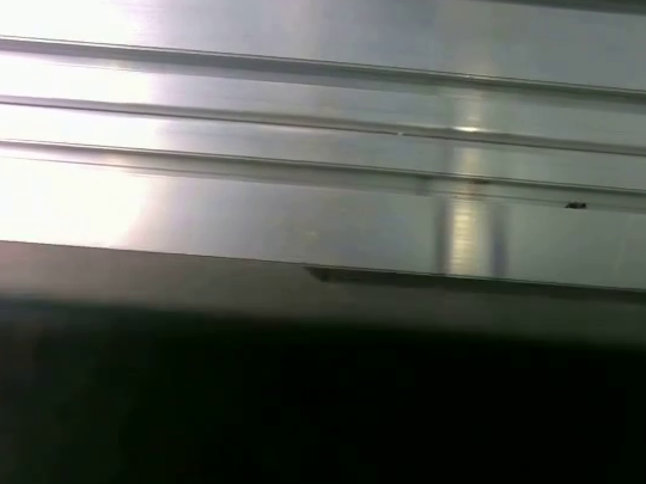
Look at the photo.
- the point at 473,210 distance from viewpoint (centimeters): 20.3
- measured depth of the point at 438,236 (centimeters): 20.3
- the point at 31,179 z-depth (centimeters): 18.6
